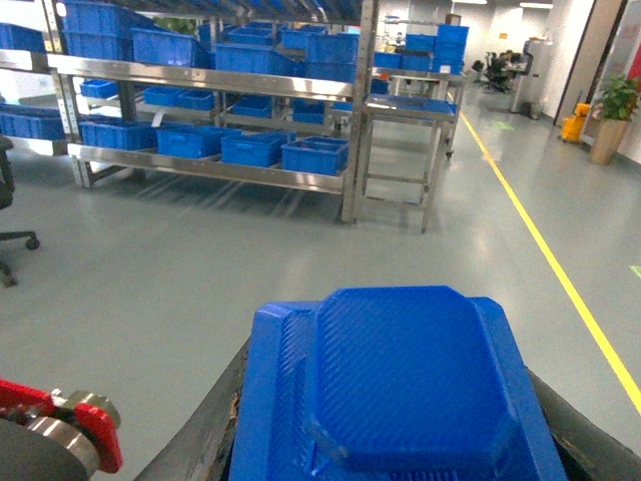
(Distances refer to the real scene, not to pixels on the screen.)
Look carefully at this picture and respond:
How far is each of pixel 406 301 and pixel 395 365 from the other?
1.2cm

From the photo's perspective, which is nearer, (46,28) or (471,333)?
(471,333)

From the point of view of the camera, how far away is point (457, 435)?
0.059 meters

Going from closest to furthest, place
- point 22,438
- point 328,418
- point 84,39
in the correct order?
1. point 328,418
2. point 22,438
3. point 84,39

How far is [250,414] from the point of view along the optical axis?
0.215 feet

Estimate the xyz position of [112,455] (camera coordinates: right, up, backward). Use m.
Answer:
(-0.224, -0.213, -0.417)

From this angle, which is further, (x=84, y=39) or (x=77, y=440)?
(x=84, y=39)

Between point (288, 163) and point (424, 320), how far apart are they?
248.6 centimetres

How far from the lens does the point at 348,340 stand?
2.66 inches

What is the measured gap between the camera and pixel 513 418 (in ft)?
0.204

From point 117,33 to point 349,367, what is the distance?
2.848m

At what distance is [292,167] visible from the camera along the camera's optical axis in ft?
8.161

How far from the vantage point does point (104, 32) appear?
90.92 inches

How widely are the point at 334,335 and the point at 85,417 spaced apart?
449 millimetres

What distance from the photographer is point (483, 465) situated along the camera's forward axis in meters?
0.059

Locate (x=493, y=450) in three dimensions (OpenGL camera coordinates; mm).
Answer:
(24, -30, -60)

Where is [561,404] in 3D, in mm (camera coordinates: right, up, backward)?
(42, -28, -74)

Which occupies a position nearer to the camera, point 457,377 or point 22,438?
point 457,377

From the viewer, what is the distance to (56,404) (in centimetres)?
42.2

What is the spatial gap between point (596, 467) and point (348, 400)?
3.9 cm

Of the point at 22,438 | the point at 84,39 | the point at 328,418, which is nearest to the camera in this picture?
the point at 328,418

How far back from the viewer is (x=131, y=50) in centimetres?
243.4

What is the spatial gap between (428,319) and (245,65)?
2.517 meters
